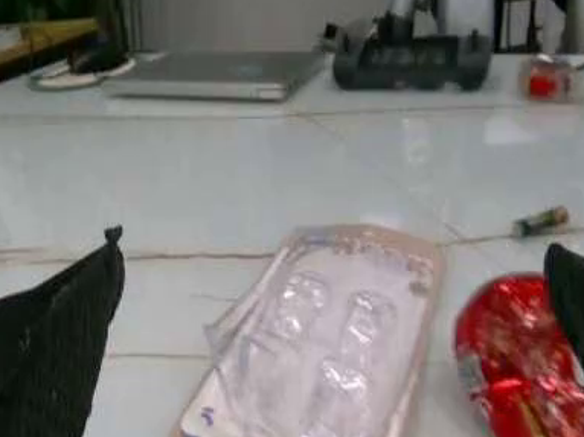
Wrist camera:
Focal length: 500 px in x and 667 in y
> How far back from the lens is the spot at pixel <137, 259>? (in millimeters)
370 millimeters
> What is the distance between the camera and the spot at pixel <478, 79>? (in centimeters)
62.1 centimeters
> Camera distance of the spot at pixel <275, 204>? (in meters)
0.423 meters
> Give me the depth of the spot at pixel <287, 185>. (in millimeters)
455 millimeters
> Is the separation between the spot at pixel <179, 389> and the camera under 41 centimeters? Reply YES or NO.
YES
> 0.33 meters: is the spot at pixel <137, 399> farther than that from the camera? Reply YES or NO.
NO
